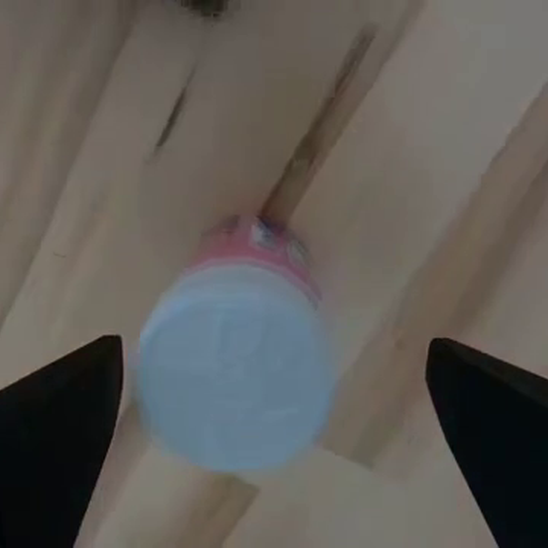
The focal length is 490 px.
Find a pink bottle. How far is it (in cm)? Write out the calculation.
Pixel: (241, 361)
Edge pixels: (135, 365), (325, 328)
Size in the image = sqrt((325 - 135)^2 + (365 - 328)^2) = 194 px
True size ≈ 3.5 cm
Depth = focal length * true size / size in the image = 490 * 3.5 / 194 = 8.8 cm
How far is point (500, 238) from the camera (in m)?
0.15
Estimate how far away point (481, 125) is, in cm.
14.4
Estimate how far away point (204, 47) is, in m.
0.14
